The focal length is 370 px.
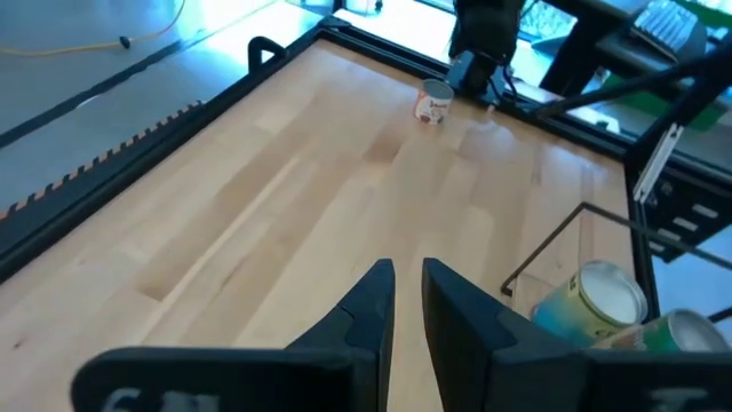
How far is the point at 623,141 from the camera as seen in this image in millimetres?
792

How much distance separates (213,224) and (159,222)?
2.56 inches

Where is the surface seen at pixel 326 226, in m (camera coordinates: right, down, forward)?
(-0.060, 0.023, 0.518)

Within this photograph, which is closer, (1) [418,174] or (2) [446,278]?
(2) [446,278]

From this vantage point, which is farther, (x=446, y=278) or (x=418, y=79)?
(x=418, y=79)

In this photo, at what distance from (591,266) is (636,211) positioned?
407mm

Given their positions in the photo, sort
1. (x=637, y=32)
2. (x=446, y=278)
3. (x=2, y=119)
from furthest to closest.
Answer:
(x=2, y=119) > (x=637, y=32) > (x=446, y=278)

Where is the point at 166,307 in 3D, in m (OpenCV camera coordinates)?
(-0.224, 0.108, 0.406)

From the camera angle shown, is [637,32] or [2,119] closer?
[637,32]

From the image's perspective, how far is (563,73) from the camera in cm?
110.3

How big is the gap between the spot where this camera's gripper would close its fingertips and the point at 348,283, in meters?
0.37

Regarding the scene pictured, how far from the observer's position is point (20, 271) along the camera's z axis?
0.40m

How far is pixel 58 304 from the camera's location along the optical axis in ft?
1.26

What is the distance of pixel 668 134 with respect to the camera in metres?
0.68

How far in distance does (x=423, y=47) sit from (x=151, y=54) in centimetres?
190.8

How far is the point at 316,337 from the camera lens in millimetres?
62

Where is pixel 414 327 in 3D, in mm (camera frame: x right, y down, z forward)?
(55, 143, 449)

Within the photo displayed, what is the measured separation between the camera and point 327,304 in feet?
1.46

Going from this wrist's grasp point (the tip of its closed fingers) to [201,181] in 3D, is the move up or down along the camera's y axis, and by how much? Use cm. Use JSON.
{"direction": "up", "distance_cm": 5.9}

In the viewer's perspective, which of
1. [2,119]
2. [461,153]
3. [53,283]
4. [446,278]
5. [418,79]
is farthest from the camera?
[2,119]

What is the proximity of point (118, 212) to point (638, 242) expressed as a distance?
79.6 centimetres

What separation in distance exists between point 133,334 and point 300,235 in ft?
0.71

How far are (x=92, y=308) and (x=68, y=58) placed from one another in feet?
7.23

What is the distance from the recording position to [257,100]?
66.0cm

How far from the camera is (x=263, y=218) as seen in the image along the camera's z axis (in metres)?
0.51

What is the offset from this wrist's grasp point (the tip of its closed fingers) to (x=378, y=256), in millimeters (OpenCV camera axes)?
(2, 45, 393)

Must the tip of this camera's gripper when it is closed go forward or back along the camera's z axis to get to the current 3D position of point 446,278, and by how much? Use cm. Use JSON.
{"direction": "back", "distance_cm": 1.9}
